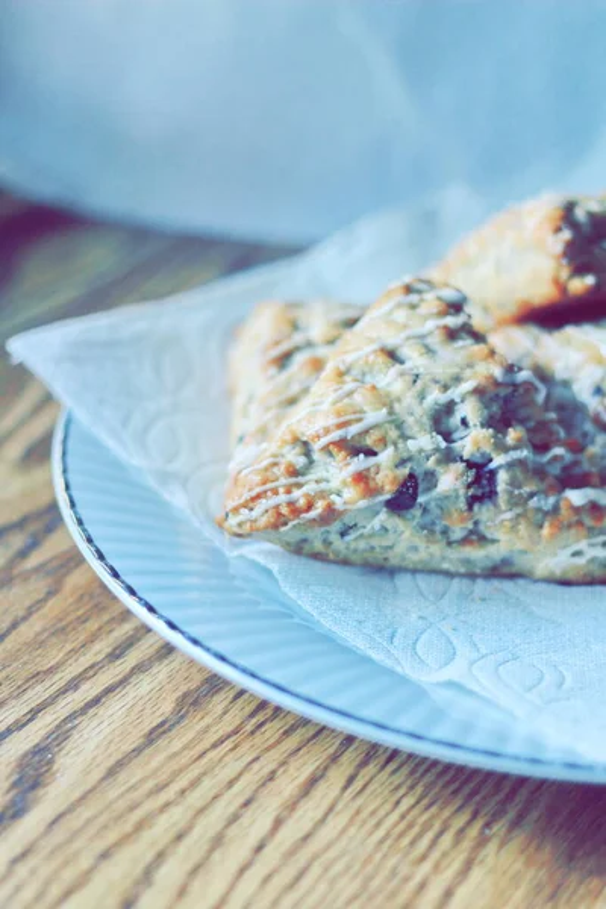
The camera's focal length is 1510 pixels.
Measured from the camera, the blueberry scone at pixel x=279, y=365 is 35.5 cm away.
